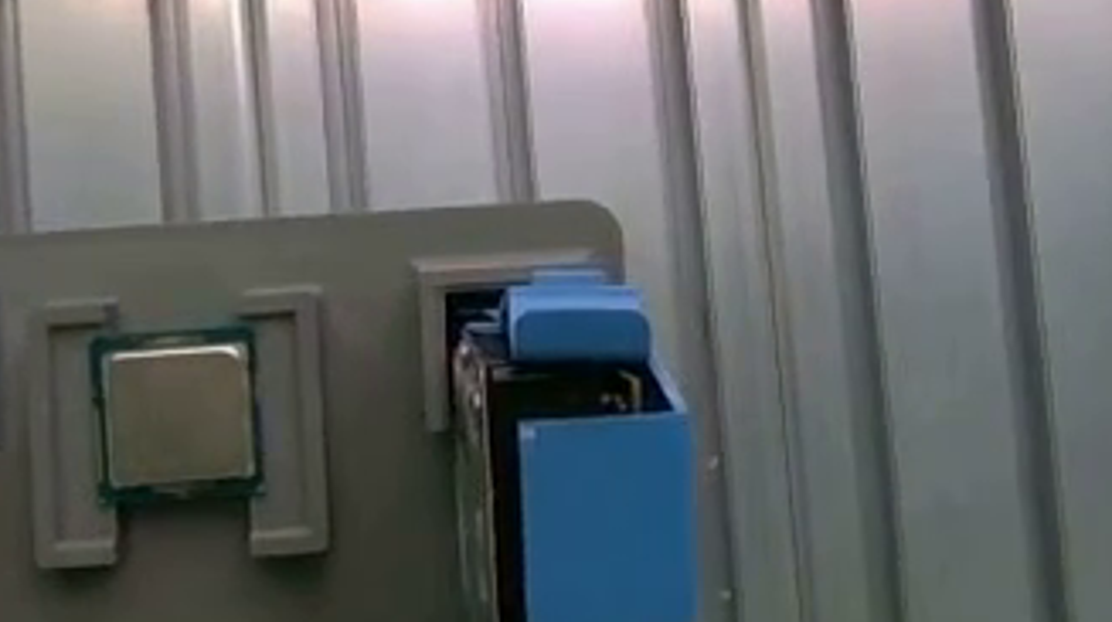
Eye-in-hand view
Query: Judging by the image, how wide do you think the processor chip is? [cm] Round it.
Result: For the processor chip, the width is 3 cm.
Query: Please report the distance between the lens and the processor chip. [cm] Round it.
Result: The z-distance from the camera to the processor chip is 29 cm.
